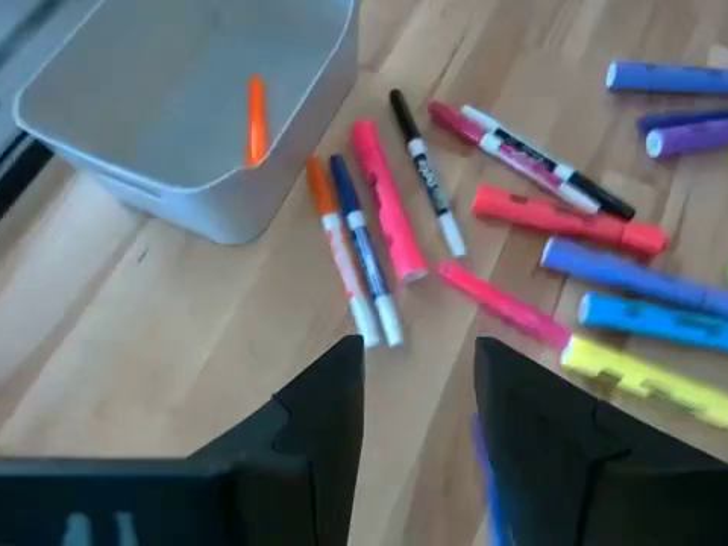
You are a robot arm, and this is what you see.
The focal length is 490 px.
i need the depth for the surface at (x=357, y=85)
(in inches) Approx. 14.6 in.
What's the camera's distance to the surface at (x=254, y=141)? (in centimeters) Approx. 34.4 cm.
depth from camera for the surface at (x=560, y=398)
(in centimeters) Approx. 7.5 cm.
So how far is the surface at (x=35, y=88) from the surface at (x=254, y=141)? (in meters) Approx. 0.126 m.
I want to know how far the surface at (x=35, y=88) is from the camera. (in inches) Approx. 11.1 in.
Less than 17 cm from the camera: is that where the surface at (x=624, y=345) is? No.
